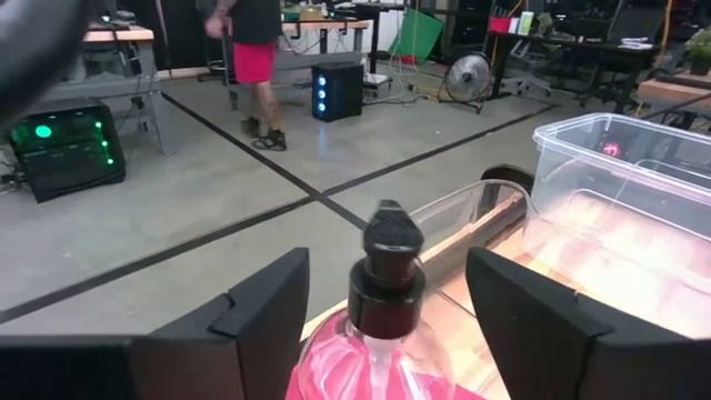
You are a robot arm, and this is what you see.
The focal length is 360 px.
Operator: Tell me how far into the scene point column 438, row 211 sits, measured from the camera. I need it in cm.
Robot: 34.0cm.
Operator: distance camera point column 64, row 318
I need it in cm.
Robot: 139.1cm.
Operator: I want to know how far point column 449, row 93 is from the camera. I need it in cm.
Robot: 410.9cm.
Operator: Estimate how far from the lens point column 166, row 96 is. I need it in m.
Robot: 4.071m.
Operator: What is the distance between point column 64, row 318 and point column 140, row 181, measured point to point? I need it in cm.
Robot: 117.8cm.
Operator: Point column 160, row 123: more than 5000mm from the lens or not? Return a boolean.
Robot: False
